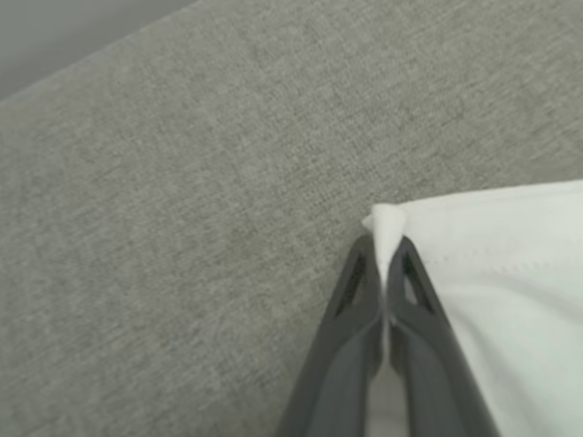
The camera sees point 272,318 at a depth of 96 mm.
From point 6,175 to point 36,102 it is 22 mm.
How much farther point 234,43 is than point 218,246 from the camera: 20 mm.
The estimated depth of point 454,89 from the camera is 103 mm.
Depth-wise, of point 6,175 and point 188,394, the nearer is point 188,394.
